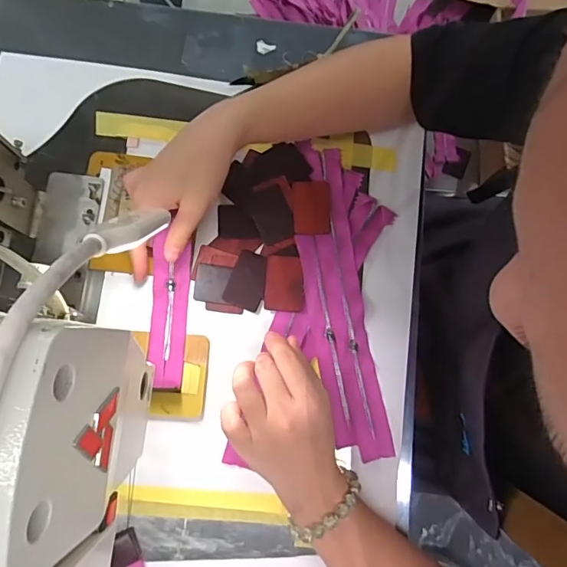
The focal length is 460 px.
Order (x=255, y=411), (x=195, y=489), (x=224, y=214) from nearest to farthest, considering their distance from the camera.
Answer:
(x=255, y=411) < (x=195, y=489) < (x=224, y=214)

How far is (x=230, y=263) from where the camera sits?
431mm

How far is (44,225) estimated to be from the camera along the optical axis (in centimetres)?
42.6

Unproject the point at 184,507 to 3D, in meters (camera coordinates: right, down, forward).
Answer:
(-0.085, 0.192, 0.394)

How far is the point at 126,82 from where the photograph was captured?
464mm

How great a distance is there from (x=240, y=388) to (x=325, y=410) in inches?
2.38

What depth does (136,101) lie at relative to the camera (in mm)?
459

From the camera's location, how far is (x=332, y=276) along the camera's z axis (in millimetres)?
435

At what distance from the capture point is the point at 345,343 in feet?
1.387

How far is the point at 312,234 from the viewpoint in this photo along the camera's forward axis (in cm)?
43.8

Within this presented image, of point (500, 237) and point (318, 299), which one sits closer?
point (500, 237)

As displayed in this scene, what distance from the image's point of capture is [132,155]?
1.463 ft

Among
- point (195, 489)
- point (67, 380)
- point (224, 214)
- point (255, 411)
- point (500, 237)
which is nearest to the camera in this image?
point (67, 380)

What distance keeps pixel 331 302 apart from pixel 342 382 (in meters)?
0.074

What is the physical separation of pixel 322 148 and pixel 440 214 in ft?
0.765

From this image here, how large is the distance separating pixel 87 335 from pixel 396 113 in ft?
1.181

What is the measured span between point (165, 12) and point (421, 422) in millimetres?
523

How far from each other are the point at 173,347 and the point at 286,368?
130mm

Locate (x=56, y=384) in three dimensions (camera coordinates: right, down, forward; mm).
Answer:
(-87, 38, 176)

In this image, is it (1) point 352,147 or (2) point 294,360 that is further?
(1) point 352,147

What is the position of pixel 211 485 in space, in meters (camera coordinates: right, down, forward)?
(-0.062, 0.174, 0.398)

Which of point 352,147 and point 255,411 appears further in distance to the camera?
point 352,147

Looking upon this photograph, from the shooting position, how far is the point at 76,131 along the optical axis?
1.484 feet
